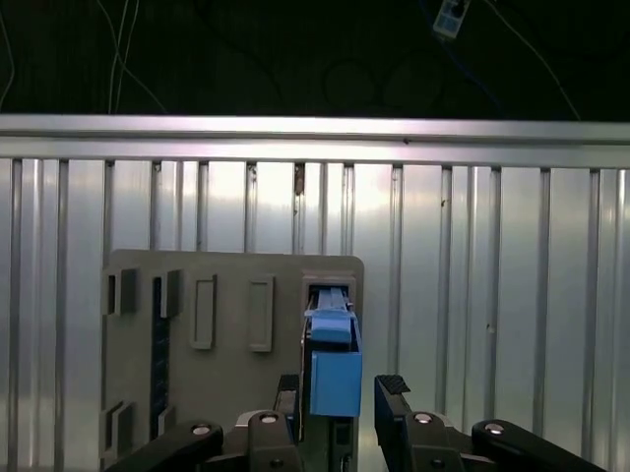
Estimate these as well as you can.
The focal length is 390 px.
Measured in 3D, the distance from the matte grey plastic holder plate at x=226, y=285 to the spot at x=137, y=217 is 3.8 in.
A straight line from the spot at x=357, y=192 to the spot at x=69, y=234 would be 9.6 in long.
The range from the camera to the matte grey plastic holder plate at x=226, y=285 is 12.3 in.
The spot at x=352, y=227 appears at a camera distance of 12.6 in.
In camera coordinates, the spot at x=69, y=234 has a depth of 12.8 in.
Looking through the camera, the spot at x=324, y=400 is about 6.3 in away.
